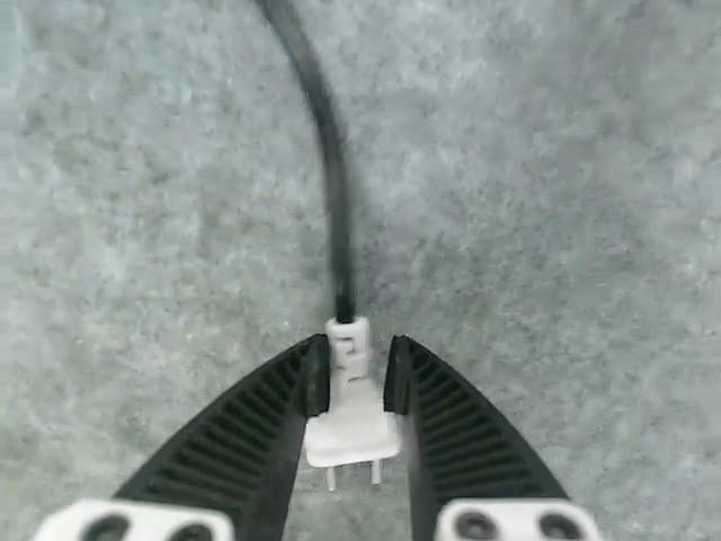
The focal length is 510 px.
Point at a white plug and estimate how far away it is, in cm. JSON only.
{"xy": [356, 433], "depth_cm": 13.2}
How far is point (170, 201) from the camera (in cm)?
12.1
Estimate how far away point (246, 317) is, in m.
0.13
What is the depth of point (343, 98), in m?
0.12
